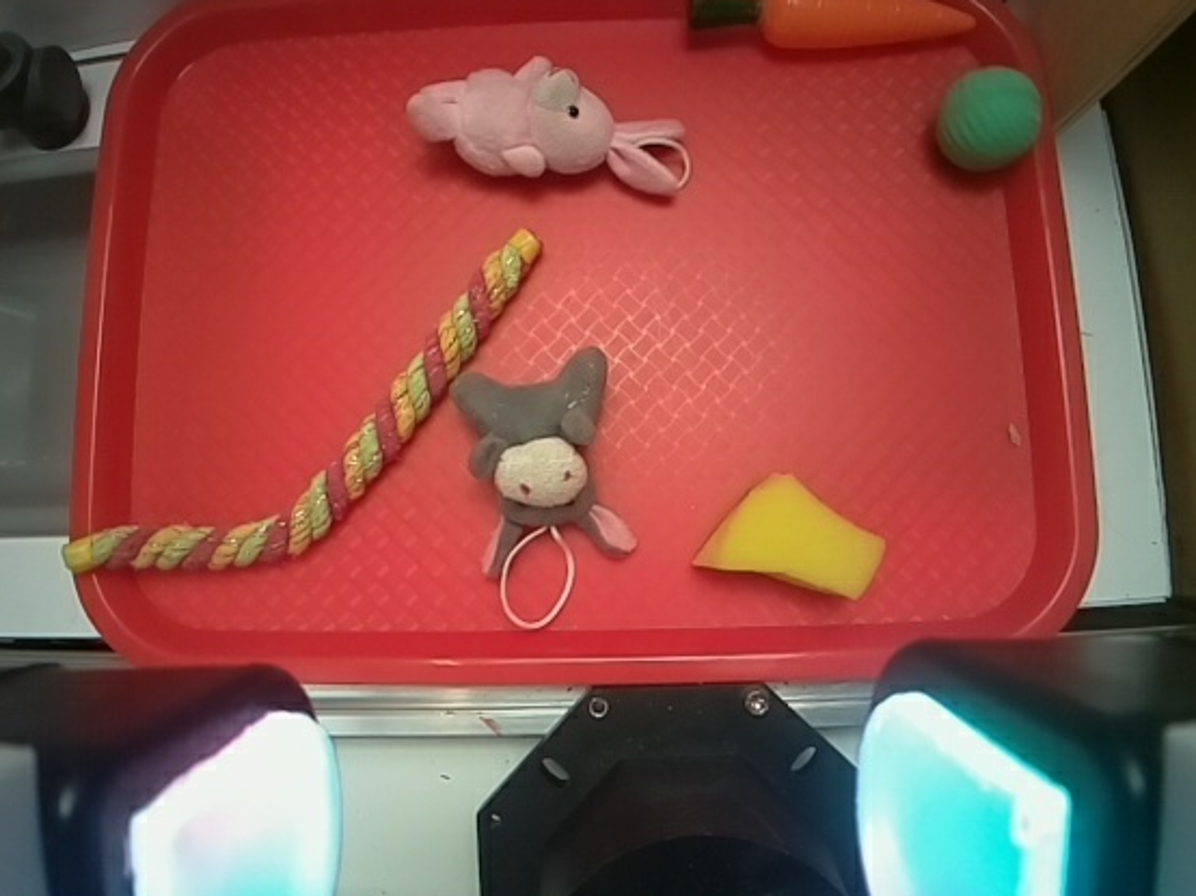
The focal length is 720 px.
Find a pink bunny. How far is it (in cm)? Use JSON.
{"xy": [517, 117], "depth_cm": 29.0}
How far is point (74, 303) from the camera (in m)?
0.339
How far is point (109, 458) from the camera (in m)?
0.306
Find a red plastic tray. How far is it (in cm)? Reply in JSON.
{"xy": [160, 249], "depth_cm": 32.3}
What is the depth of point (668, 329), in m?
0.308
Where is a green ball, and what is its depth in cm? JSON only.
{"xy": [987, 113], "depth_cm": 28.6}
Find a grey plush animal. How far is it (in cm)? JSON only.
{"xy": [542, 454], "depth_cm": 26.9}
